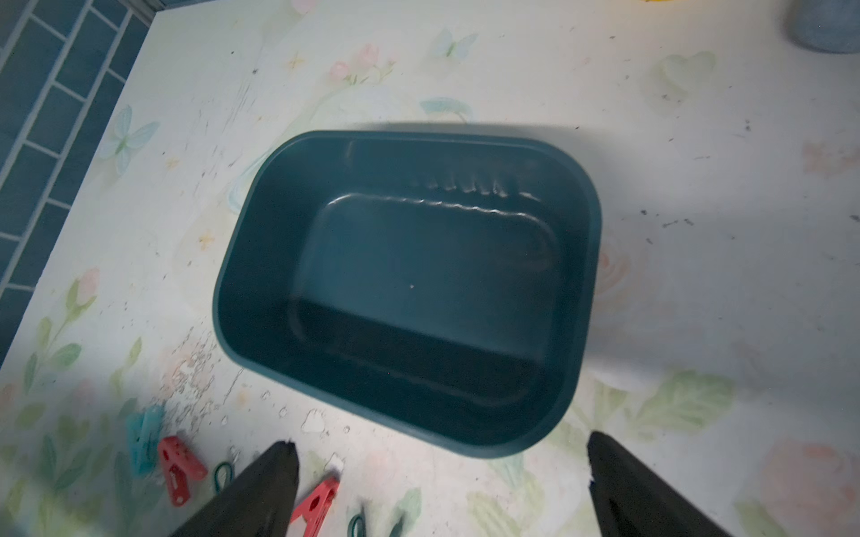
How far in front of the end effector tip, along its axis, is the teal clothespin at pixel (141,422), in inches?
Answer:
5.5 inches in the pointing direction.
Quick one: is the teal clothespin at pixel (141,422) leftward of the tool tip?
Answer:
Yes.
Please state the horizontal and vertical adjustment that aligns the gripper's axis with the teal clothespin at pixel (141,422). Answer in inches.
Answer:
You'd move 11.4 inches left and 6.4 inches down.
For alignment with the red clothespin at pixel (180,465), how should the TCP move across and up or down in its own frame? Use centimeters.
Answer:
It's 22.3 centimeters left and 16.6 centimeters down.
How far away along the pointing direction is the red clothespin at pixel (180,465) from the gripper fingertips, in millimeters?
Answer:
About 103 millimeters, forward only.
